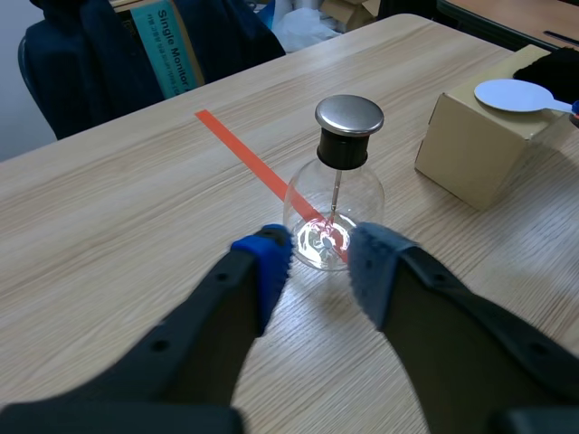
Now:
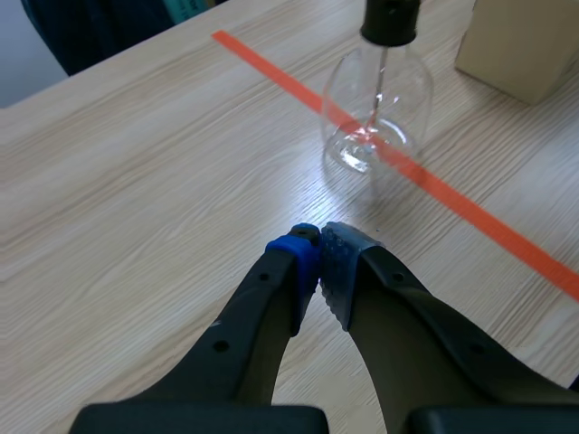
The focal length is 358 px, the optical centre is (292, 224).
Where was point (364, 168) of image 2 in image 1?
[320, 264]
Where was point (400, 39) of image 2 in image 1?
[350, 164]
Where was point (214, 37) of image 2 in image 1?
[198, 116]
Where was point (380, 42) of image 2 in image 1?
[333, 166]
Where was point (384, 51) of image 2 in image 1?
[338, 170]
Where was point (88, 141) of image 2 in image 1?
[61, 210]
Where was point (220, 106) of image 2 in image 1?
[194, 186]
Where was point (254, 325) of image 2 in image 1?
on the gripper
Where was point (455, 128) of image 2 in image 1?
[410, 229]
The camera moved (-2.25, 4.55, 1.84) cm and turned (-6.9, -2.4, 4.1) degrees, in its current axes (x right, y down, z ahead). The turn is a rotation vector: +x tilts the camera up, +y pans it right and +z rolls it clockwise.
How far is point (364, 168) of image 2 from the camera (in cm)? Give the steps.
Match in image 1: (320, 264)
Lens distortion: small
Without the rotation = (320, 264) rotated by (6.9, 2.4, -4.1) degrees = (336, 218)
Parallax in y = 218 - 168 = 50 px
Pixels from centre = 218 - 224 = -6 px
Depth = (focal length * move down - pixels from centre * move ahead) / parallax = (358 * 4.55 - (-6) * 1.84) / 50 = (1628.9 - (-11.04)) / 50 = 1639.94 / 50 = 32.8 cm
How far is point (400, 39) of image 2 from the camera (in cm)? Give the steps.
Match in image 1: (350, 164)
Lens distortion: small
Without the rotation = (350, 164) rotated by (6.9, 2.4, -4.1) degrees = (361, 113)
Parallax in y = 113 - 39 = 74 px
Pixels from centre = 113 - 224 = -111 px
Depth = (focal length * move down - pixels from centre * move ahead) / parallax = (358 * 4.55 - (-111) * 1.84) / 74 = (1628.9 - (-204.24)) / 74 = 1833.14 / 74 = 24.8 cm
